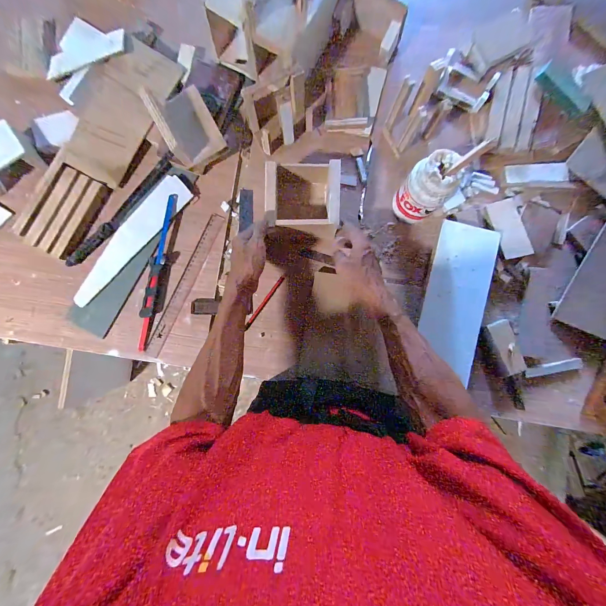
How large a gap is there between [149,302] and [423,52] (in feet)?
2.550

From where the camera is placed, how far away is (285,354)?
52.9 centimetres

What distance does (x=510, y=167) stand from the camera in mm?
550

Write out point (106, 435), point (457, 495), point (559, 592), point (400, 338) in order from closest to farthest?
1. point (559, 592)
2. point (457, 495)
3. point (400, 338)
4. point (106, 435)

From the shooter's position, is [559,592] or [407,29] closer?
[559,592]

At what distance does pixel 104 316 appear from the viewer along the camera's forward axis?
53.3 cm

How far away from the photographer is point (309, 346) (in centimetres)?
49.8

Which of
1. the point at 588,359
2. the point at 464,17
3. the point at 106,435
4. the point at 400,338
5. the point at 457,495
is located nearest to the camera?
the point at 457,495

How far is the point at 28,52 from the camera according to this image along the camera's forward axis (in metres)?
0.546

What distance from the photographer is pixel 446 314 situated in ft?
1.597

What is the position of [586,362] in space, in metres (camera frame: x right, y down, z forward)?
(0.533, 0.112, 0.514)

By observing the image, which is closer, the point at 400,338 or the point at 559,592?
the point at 559,592

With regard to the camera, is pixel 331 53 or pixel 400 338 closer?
pixel 400 338

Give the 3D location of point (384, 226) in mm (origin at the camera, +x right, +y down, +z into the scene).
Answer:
(163, -152, 544)

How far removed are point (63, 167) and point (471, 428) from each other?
78.8 centimetres

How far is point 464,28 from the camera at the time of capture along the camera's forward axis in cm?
57.5

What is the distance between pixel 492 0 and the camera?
1.870ft

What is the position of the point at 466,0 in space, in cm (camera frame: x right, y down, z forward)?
(35.3, -65.3, 58.9)

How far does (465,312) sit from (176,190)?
0.591m

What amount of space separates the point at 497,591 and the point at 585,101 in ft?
2.732

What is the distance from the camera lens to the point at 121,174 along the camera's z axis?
0.534 m

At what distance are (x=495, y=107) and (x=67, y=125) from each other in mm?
845

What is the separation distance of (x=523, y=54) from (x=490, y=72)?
85 mm
